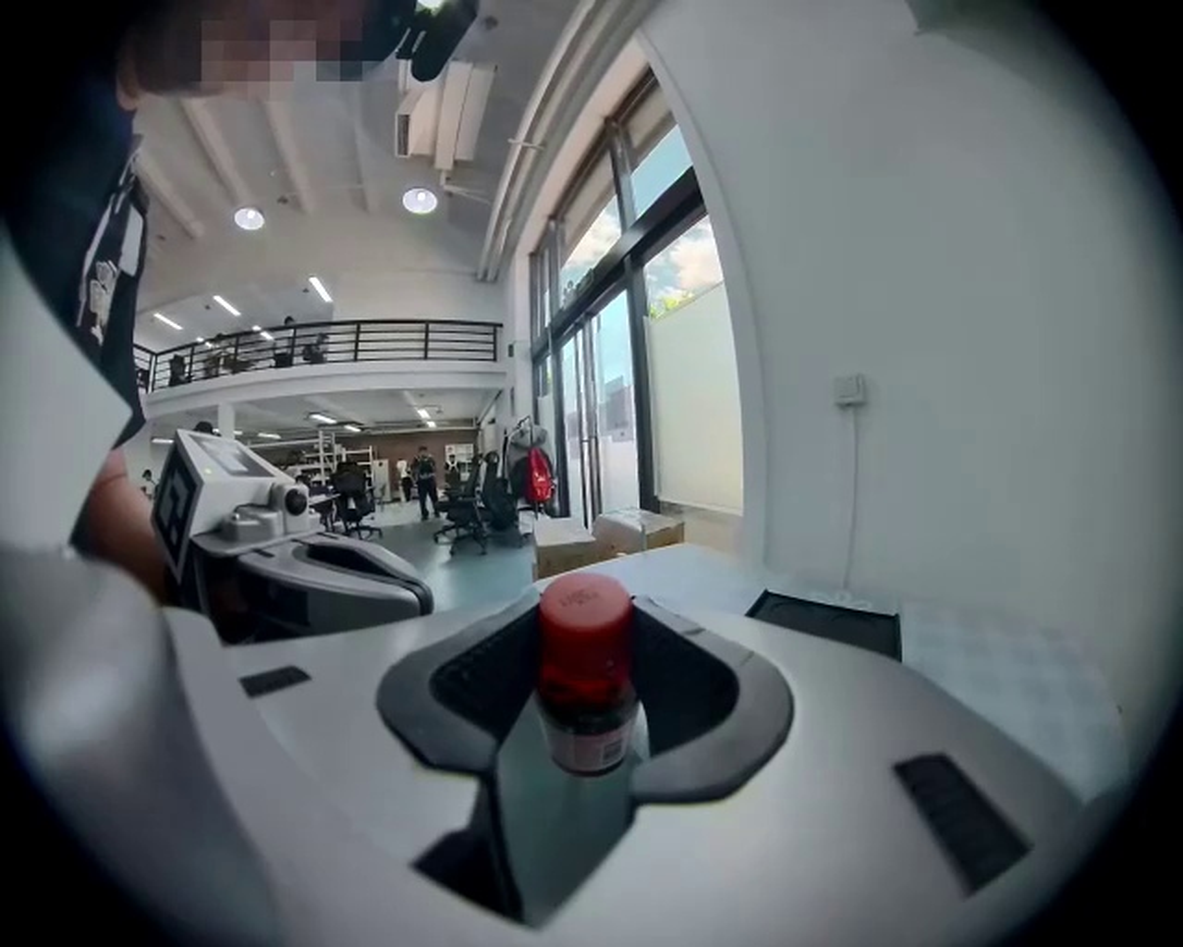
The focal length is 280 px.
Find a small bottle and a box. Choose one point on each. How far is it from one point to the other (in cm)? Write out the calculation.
Small bottle: at (585, 613), depth ~ 8.5 cm
Box: at (564, 548), depth ~ 124.4 cm
Gap across the image ~ 35.5 cm
Depth gap = 124.4 - 8.5 = 115.9 cm
Total distance = sqrt(gap across the image**2 + depth gap**2) = sqrt(35.5**2 + 115.9**2) = 121.2 cm
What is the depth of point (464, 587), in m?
2.199
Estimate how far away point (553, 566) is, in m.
1.241
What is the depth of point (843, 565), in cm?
63.7
